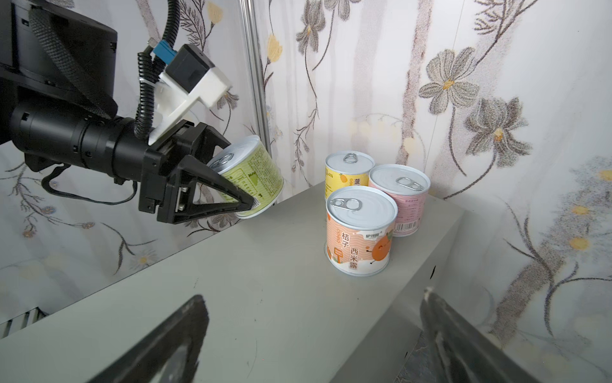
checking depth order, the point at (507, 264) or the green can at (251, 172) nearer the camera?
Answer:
the green can at (251, 172)
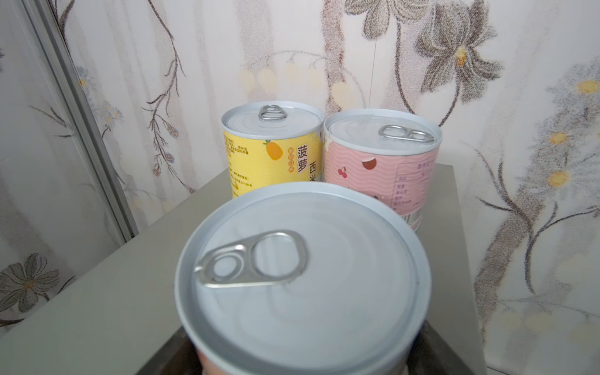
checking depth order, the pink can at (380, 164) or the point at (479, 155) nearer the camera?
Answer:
the pink can at (380, 164)
